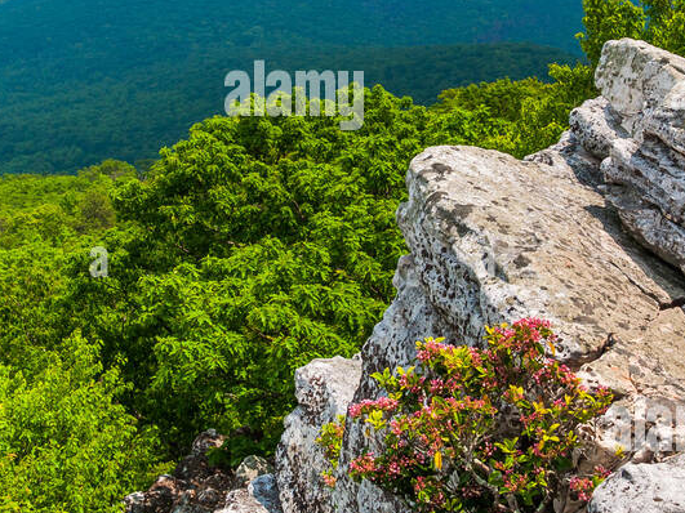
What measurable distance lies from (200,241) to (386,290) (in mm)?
6067

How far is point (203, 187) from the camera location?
81.1 ft

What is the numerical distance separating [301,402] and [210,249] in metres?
11.5

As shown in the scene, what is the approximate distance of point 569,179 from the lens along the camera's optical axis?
1283 cm

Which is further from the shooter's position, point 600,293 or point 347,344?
point 347,344

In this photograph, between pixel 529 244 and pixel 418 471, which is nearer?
pixel 418 471

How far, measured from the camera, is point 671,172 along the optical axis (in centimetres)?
1107

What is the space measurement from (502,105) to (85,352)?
32.2m

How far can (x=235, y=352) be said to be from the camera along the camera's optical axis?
19.4 meters

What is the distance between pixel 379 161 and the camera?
26398mm

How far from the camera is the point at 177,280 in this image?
21965mm

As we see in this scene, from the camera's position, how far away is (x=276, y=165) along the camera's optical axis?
25.3 m

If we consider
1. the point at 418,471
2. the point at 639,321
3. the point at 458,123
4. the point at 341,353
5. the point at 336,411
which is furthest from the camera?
the point at 458,123

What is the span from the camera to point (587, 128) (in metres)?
13.6

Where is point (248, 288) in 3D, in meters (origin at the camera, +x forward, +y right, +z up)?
(20.95, -2.55, -0.77)

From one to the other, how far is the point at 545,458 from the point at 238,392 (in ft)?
43.0

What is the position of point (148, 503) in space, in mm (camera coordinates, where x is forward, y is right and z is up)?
(19620, -4742, -5885)

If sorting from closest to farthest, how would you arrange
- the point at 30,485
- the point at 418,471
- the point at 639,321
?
the point at 418,471
the point at 639,321
the point at 30,485

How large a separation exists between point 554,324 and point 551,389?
40.1 inches

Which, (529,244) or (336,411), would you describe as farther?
(336,411)

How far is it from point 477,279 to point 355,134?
1877 cm

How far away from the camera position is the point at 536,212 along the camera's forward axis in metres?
10.9

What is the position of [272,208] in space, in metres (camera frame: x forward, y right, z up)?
(24.22, -2.21, 1.56)
